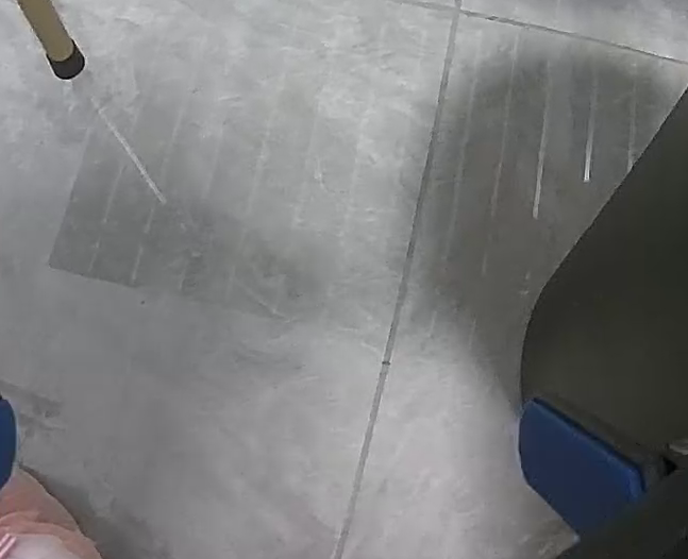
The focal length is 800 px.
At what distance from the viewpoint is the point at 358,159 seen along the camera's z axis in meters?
0.493

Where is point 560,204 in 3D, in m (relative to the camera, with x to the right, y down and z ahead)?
(0.137, -0.045, 0.484)

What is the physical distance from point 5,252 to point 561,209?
1.163 feet

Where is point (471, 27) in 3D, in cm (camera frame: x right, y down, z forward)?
(8.9, -17.0, 51.7)

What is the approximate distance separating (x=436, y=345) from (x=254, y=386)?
0.108 m

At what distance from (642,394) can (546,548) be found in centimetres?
22.6

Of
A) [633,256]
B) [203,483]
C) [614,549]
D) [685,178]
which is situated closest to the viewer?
[614,549]

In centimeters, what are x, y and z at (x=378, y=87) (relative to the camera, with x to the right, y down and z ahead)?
(2.3, -12.4, 50.6)

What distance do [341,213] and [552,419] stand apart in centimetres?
36.1

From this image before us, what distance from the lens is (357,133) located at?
1.632 feet

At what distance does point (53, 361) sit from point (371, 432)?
0.641 ft

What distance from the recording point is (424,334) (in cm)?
46.4

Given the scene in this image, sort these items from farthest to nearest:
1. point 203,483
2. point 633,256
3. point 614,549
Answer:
1. point 203,483
2. point 633,256
3. point 614,549

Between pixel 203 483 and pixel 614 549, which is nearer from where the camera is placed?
pixel 614 549

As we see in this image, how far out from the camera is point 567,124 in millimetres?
498

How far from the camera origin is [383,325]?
1.528ft

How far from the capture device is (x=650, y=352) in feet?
0.758

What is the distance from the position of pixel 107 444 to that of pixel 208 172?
180mm

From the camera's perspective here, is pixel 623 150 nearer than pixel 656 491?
No

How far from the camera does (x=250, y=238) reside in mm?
480

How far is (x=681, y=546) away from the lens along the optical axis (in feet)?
0.258

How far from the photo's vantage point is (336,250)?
1.567 ft
